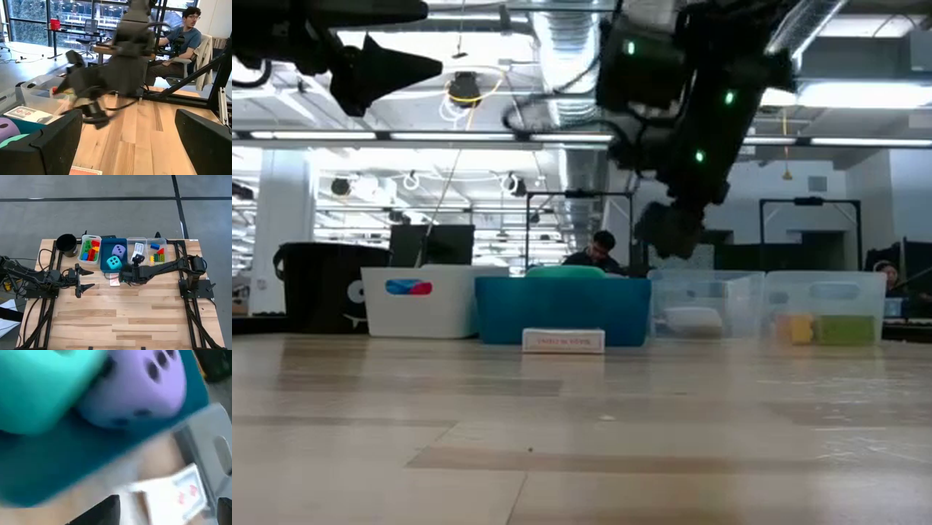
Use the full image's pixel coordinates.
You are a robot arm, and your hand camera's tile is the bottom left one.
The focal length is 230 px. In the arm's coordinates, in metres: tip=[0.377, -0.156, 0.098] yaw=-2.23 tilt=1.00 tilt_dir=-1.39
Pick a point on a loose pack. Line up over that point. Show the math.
Loose pack: pixel (162, 511)
Where the gripper would land: (60, 519)
Error right in the picture ≈ 0.092 m
Error up in the picture ≈ 0.013 m
Picture right, in the arm's axes = (cos(yaw), sin(yaw)) = (cos(-2.23), sin(-2.23)) = (-0.612, -0.790)
Picture up, in the arm's axes = (-sin(yaw), cos(yaw)) = (0.790, -0.612)
Move = error right · picture right + error up · picture up = 0.092 · (-0.612, -0.790) + 0.013 · (0.790, -0.612) = (-0.046, -0.081) m
Target = tip + move = (0.377, -0.156) + (-0.046, -0.081) = (0.331, -0.237) m
Length of the move = √((-0.046)² + (-0.081)²) = 0.093 m
Lined up already (within 0.02 m)? 0.093 ≥ 0.02, so no
